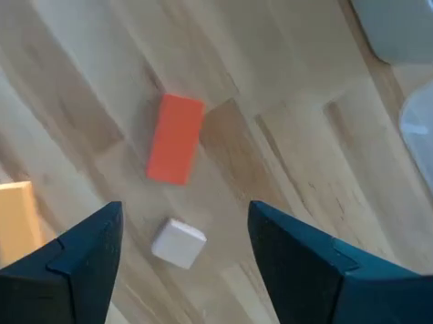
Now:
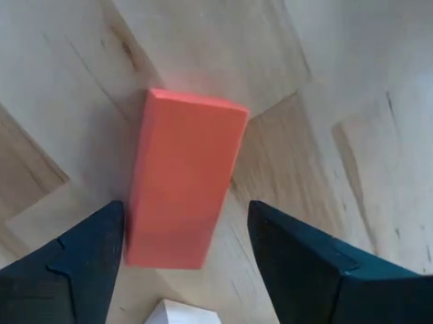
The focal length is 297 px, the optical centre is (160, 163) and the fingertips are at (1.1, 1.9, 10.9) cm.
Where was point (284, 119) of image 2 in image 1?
[228, 112]
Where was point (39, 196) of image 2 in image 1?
[110, 145]
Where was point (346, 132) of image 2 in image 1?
[264, 120]
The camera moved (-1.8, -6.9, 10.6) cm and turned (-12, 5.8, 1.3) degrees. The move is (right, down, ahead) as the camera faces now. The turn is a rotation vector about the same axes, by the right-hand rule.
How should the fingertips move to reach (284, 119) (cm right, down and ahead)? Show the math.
In image 1: (228, 112)
Lens distortion: small
Corrected for the turn = (228, 112) rotated by (12, -5.8, -1.3) degrees = (198, 45)
Parallax in x = 198 - 284 = -86 px
Pixels from centre = 198 - 160 = 38 px
Depth = (focal length × move right - pixels from centre × move ahead) / parallax = (297 × (-1.8) - 38 × 10.6) / (-86) = (-534.6 - 402.8) / (-86) = -937.4 / (-86) = 10.9 cm
Right of the camera = (x - centre x) × depth / focal length = (284 - 160) × 10.9 / 297 = 4.6 cm
Down from the camera = (y - centre y) × depth / focal length = (119 - 163) × 10.9 / 297 = -1.6 cm
Offset = (right, down, depth) - fingertips = (4.6, -1.6, 10.9) - (1.1, 1.9, 10.9) = (3.5, -3.5, 0.0) cm
Would the fingertips close on that exact spot? no
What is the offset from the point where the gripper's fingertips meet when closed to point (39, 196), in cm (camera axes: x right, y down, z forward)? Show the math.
In image 1: (110, 145)
Lens distortion: small
Corrected for the turn = (110, 145) rotated by (12, -5.8, -1.3) degrees = (75, 81)
Parallax in y = 81 - 196 = -115 px
Pixels from centre = 81 - 163 = -82 px
Depth = (focal length × move down - pixels from centre × move ahead) / parallax = (297 × (-6.9) - (-82) × 10.6) / (-115) = (-2049.3 - (-869.2)) / (-115) = -1180.1 / (-115) = 10.3 cm
Right of the camera = (x - centre x) × depth / focal length = (39 - 160) × 10.3 / 297 = -4.2 cm
Down from the camera = (y - centre y) × depth / focal length = (196 - 163) × 10.3 / 297 = 1.1 cm
Offset = (right, down, depth) - fingertips = (-4.2, 1.1, 10.3) - (1.1, 1.9, 10.9) = (-5.3, -0.8, -0.6) cm
Would the fingertips close on that exact spot? no
